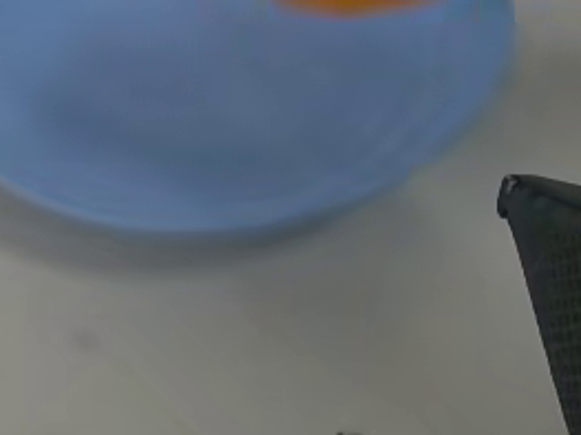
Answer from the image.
Q: Out of pixel (x=305, y=277) and pixel (x=575, y=405), which one is the farther away?
A: pixel (x=305, y=277)
Q: Any idea how far pixel (x=217, y=184) is from the plate @ (x=80, y=73)?
A: 2.8in
Q: What's the z-distance of the plate @ (x=80, y=73) from the camera?
A: 11.2in
Q: I want to know how far pixel (x=381, y=69) is from the camera.
A: 11.2in
Q: Looking at this photo, what's the depth of pixel (x=27, y=107)?
A: 10.7in
